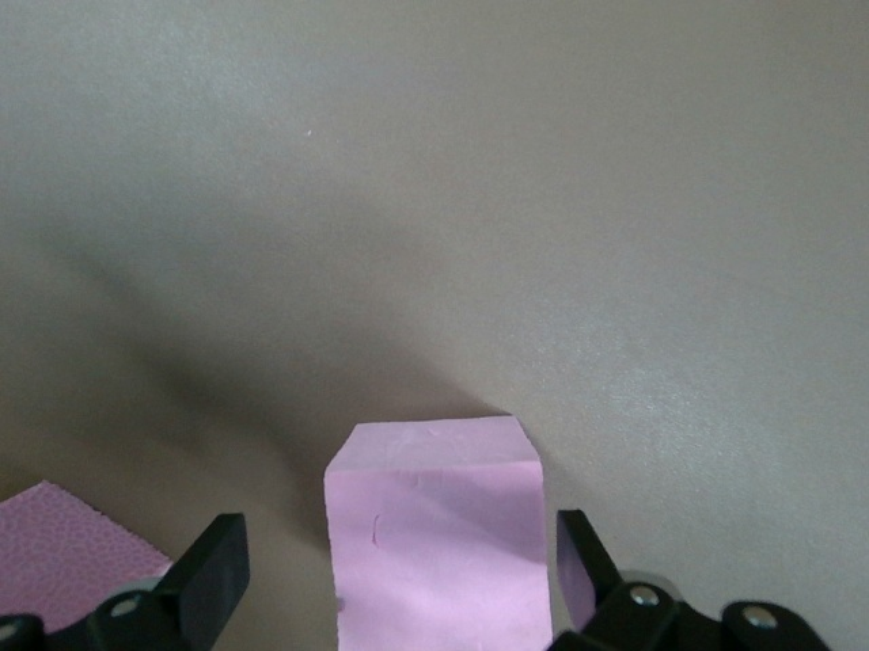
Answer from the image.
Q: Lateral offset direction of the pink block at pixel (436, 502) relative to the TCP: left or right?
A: Compared with the jaws, the pink block at pixel (436, 502) is off to the right.
